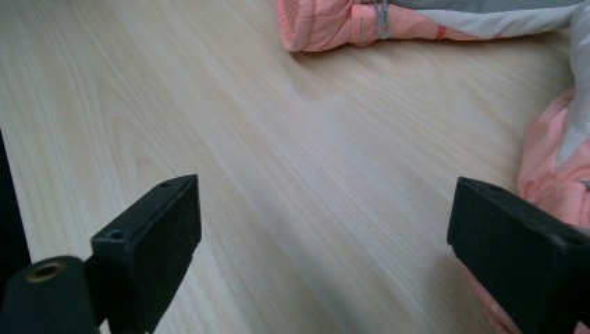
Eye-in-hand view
Question: Determine whether the spot at pixel x=432, y=284 is located at a distance greater than 90 mm from the camera.
Answer: Yep.

Question: Would the spot at pixel x=285, y=146 be more than 110 mm from the camera in this shot?
Answer: Yep.

Question: Measure the straight-line distance from the spot at pixel x=85, y=196 to the spot at pixel x=337, y=230. I need it in mm.
Answer: 143 mm.

Question: how far between the spot at pixel x=100, y=226 and the spot at pixel x=514, y=180
I need it in mm.
Answer: 217 mm.

Question: Kindly provide the distance between the spot at pixel x=432, y=284 and the spot at pixel x=42, y=164. I need it in mm.
Answer: 230 mm.

Question: What's the range from the camera to the spot at pixel x=100, y=226 (mm)?
Answer: 162 mm.

Question: Between the spot at pixel x=85, y=196 and the spot at pixel x=337, y=230, which is nearer the lens?
Answer: The spot at pixel x=337, y=230.

Question: Is the spot at pixel x=514, y=180 nearer than 250 mm to the camera or not?
Answer: Yep.

